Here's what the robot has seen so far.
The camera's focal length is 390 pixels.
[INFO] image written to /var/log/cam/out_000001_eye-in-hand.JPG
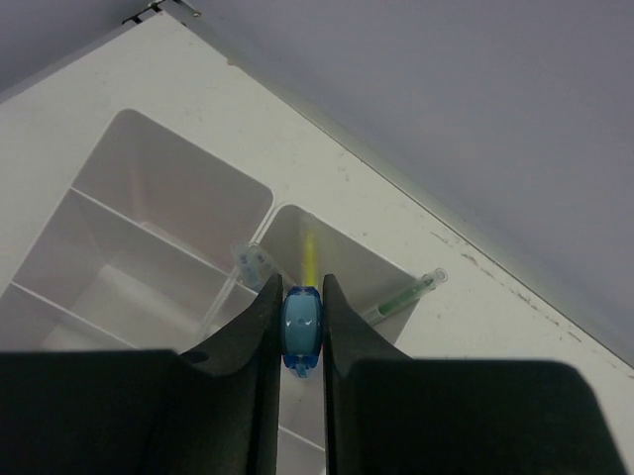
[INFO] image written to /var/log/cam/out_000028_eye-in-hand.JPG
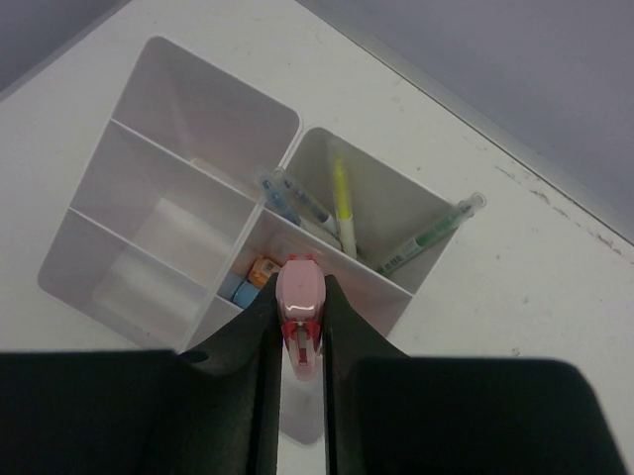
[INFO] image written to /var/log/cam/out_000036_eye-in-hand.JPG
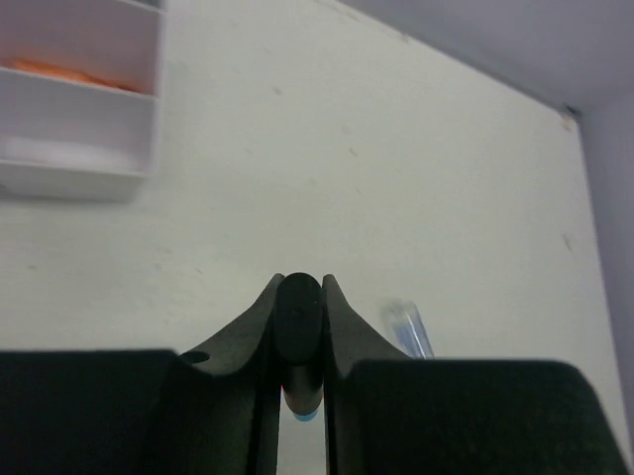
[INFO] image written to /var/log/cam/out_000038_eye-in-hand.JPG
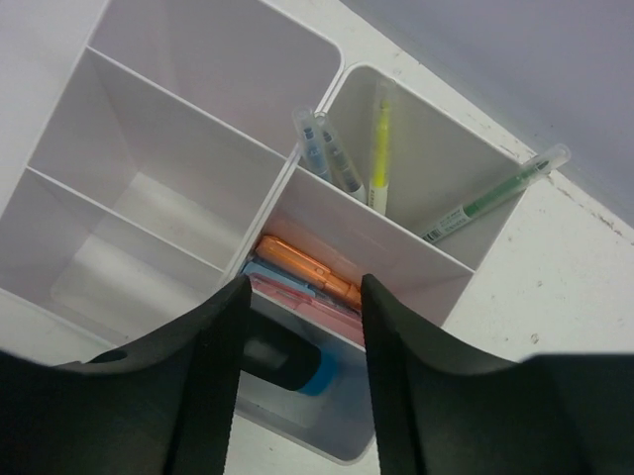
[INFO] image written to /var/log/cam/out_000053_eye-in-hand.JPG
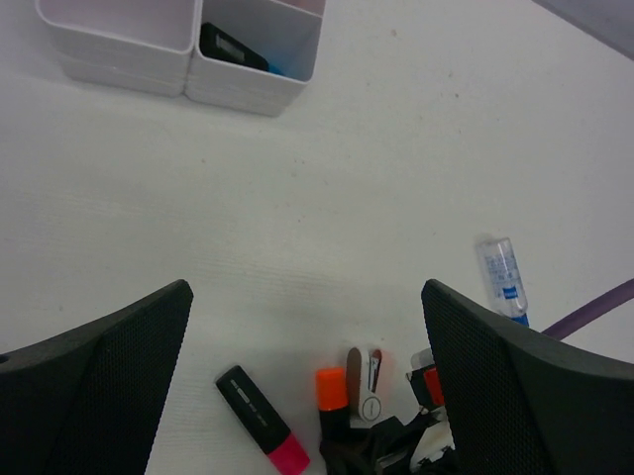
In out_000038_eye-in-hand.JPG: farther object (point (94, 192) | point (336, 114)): Point (94, 192).
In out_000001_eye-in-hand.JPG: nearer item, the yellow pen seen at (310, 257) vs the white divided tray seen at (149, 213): The yellow pen.
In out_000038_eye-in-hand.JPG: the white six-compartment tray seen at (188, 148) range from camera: 7.6 in.
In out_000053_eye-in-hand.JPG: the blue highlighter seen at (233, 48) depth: 11.6 in.
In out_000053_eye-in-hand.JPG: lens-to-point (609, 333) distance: 21.3 in.
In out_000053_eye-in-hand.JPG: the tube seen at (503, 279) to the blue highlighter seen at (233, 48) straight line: 14.3 in.
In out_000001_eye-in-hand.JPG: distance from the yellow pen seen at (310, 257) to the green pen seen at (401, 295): 2.2 in.
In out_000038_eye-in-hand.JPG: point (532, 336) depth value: 11.9 in.
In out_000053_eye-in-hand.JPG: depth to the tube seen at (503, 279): 17.2 in.
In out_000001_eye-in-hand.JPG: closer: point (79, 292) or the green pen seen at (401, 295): The green pen seen at (401, 295).
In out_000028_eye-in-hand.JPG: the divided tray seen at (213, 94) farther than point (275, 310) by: 4.1 in.
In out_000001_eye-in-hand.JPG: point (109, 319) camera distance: 10.9 in.
